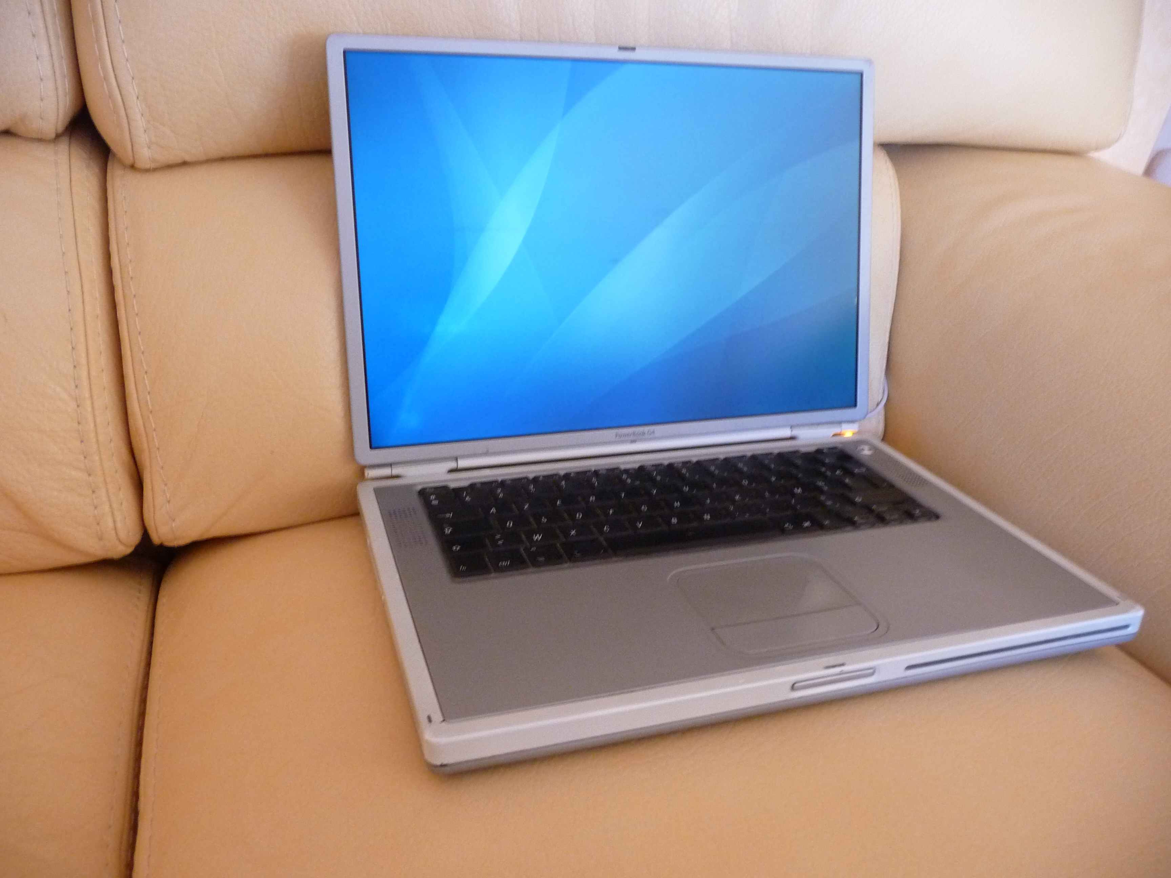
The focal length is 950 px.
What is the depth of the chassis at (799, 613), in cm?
49.9
